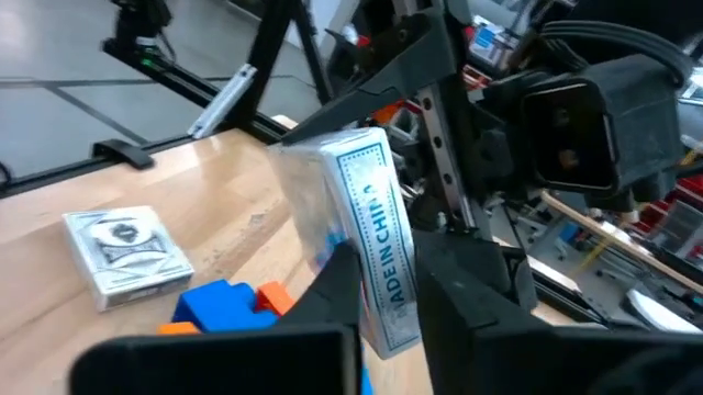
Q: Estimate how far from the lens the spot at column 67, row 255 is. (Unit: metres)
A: Roughly 0.270 metres.
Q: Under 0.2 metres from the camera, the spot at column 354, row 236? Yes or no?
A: Yes.
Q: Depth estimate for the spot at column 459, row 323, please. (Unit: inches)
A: Roughly 2.5 inches.
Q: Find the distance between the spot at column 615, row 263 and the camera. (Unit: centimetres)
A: Roughly 421.2 centimetres.
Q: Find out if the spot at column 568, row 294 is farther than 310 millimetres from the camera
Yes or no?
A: Yes.
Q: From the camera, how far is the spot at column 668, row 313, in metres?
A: Roughly 1.736 metres.
